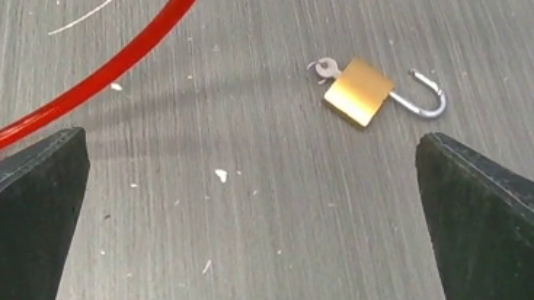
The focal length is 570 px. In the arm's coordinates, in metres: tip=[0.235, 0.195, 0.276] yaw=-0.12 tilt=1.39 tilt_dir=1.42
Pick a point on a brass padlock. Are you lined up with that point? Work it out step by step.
Brass padlock: at (358, 91)
Spot straight below the gripper: (193, 296)
Error right in the image ≈ 0.117 m
Error up in the image ≈ 0.147 m
Image right, in the arm's axes = (cos(yaw), sin(yaw)) = (cos(-0.12), sin(-0.12)) = (0.993, -0.120)
Image up, in the arm's axes = (-sin(yaw), cos(yaw)) = (0.120, 0.993)
Move = error right · image right + error up · image up = 0.117 · (0.993, -0.120) + 0.147 · (0.120, 0.993) = (0.134, 0.132) m
Goal = tip + move = (0.235, 0.195) + (0.134, 0.132) = (0.369, 0.327) m
Distance to move = √(0.134² + 0.132²) = 0.188 m
Lined up (within 0.02 m)? 0.188 ≥ 0.02, so no
